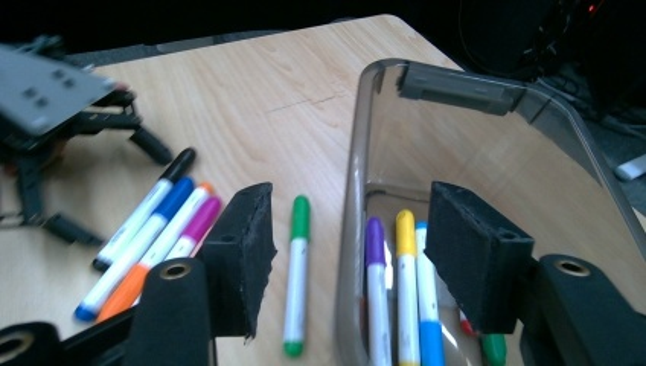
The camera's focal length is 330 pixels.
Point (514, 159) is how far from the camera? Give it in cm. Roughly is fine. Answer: 28 cm
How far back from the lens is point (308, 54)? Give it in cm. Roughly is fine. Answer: 47 cm
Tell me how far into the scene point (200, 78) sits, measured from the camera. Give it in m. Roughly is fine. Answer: 0.41 m
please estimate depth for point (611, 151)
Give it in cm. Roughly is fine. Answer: 142 cm
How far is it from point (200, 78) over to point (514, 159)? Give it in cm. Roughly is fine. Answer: 36 cm
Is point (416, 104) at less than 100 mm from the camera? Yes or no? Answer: no
